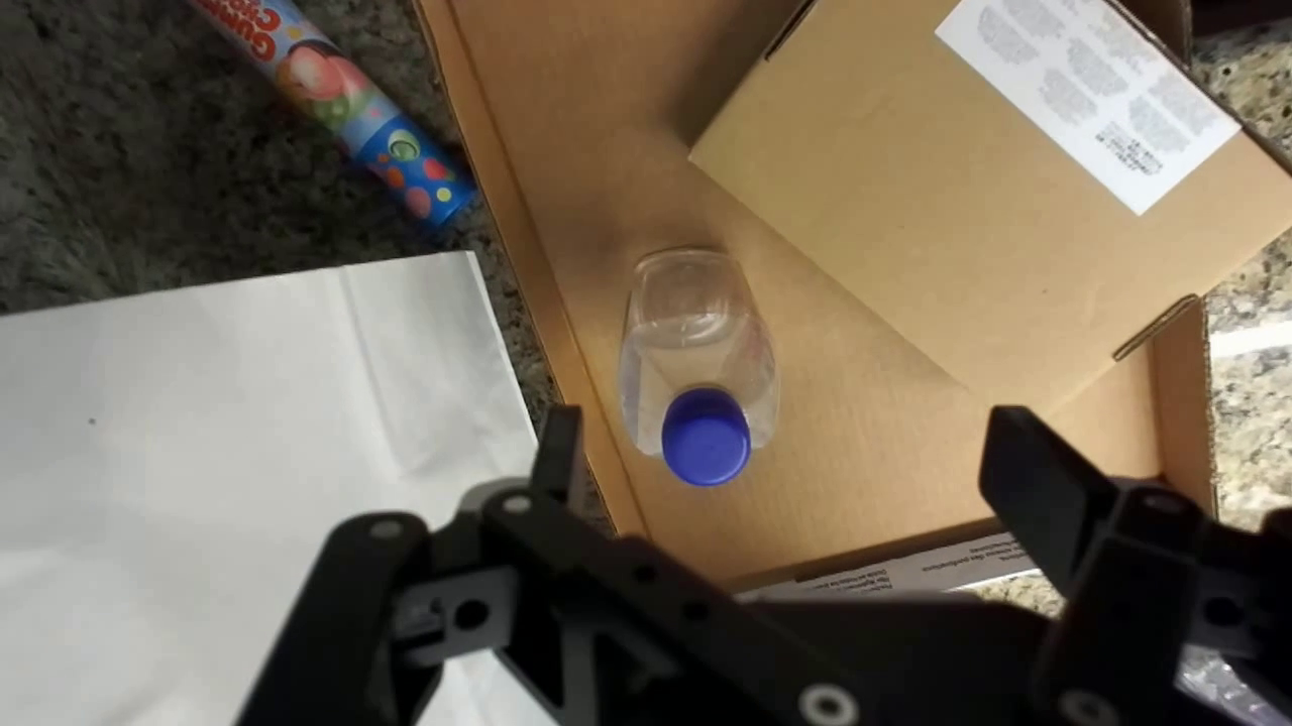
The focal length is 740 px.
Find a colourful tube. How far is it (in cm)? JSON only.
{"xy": [372, 130], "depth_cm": 35.8}
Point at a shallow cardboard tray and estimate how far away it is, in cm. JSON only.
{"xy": [828, 484], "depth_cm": 45.8}
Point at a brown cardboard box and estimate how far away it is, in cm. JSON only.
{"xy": [959, 223], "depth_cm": 35.4}
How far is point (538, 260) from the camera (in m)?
0.400
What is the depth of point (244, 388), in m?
0.181
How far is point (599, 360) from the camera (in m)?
0.430
